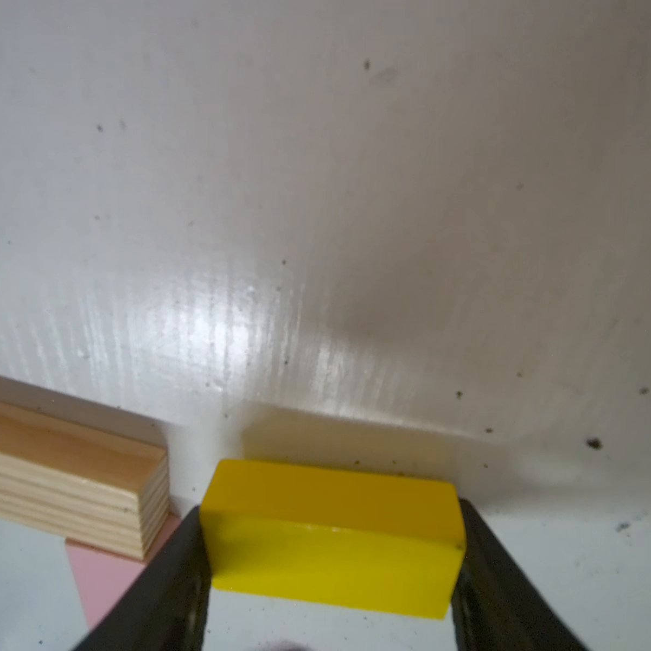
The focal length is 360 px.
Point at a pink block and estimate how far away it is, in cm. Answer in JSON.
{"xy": [106, 573], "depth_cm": 11.5}
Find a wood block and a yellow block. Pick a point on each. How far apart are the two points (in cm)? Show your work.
Wood block: pixel (56, 476), depth ≈ 9.7 cm
Yellow block: pixel (312, 534), depth ≈ 8.0 cm
Gap in the image plane ≈ 6.9 cm
Depth gap = 9.7 - 8.0 = 1.7 cm
Distance = √(gap in the image plane² + depth gap²) = √(6.9² + 1.7²) = 7.1 cm
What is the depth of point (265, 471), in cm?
9.0
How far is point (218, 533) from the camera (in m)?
0.08
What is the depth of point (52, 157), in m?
0.07
